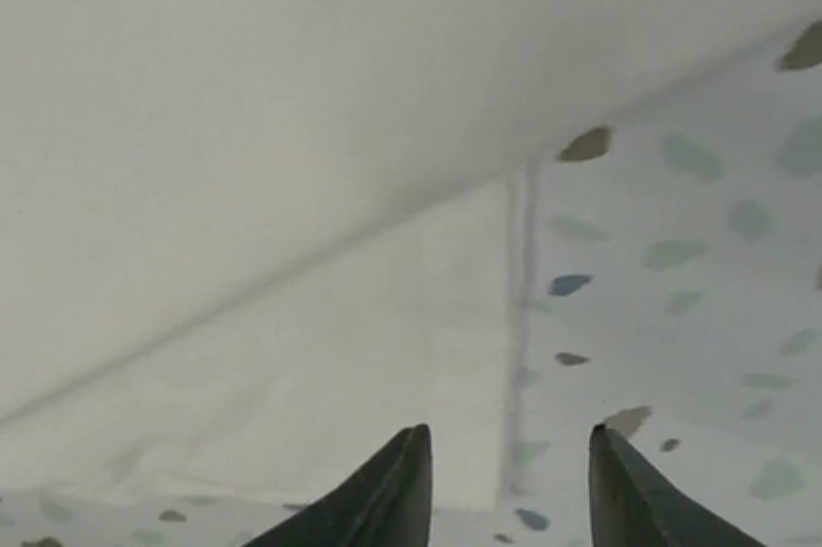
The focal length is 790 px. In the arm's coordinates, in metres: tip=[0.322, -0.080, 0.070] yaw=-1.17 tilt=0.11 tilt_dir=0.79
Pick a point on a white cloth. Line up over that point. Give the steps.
White cloth: at (159, 73)
Going straight down, the gripper lands at: (520, 238)
Error right in the picture ≈ -0.077 m
Error up in the picture ≈ 0.041 m
Picture right, in the arm's axes = (cos(yaw), sin(yaw)) = (cos(-1.17), sin(-1.17)) = (0.390, -0.921)
Picture up, in the arm's axes = (-sin(yaw), cos(yaw)) = (0.921, 0.390)
Move = error right * picture right + error up * picture up = -0.077 * (0.390, -0.921) + 0.041 * (0.921, 0.390) = (0.008, 0.087) m
Goal = tip + move = (0.322, -0.080) + (0.008, 0.087) = (0.330, 0.007) m
Distance to move = sqrt(0.008^2 + 0.087^2) = 0.087 m
Lined up before moving (within 0.02 m)? 0.087 >= 0.02, so no
